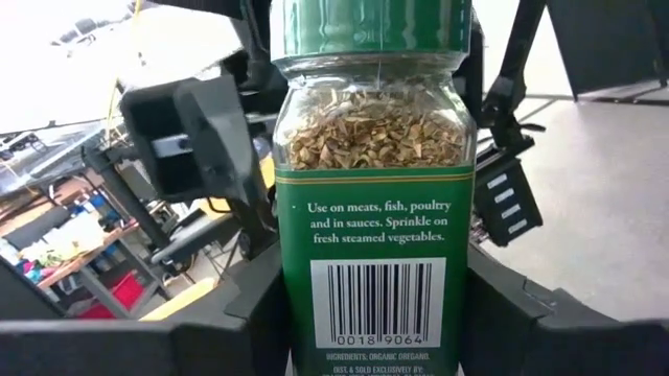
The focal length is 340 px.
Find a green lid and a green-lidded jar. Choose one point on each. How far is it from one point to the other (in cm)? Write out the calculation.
Green lid: at (319, 26), depth ≈ 6.8 cm
Green-lidded jar: at (374, 134), depth ≈ 7.0 cm
Offset across the image ≈ 2.4 cm
Depth offset = 7.0 − 6.8 = 0.2 cm
Straight-line distance = √(offset across the image² + depth offset²) = √(2.4² + 0.2²) = 2.4 cm
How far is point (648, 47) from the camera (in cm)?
235.5
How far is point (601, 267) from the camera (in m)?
1.36
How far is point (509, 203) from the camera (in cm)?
76.1
